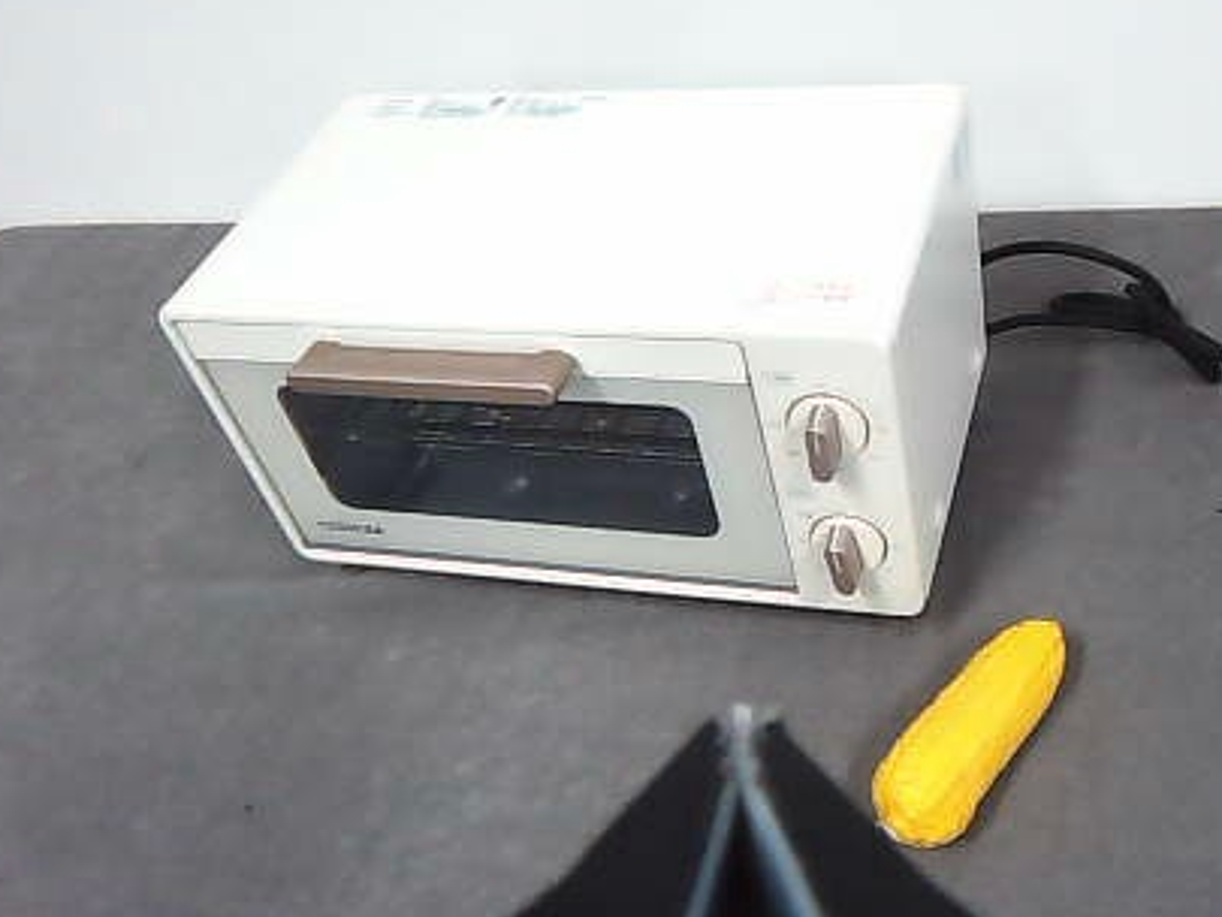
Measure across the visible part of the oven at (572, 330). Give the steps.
Actual span ≈ 26.2 cm
Opposite edges: (569, 93), (577, 582)
Span in the image = sqrt((577 - 569)^2 + (582 - 93)^2) = 489 px
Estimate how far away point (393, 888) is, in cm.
63.9
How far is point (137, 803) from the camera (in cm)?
69.7
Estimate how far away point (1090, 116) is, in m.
0.892
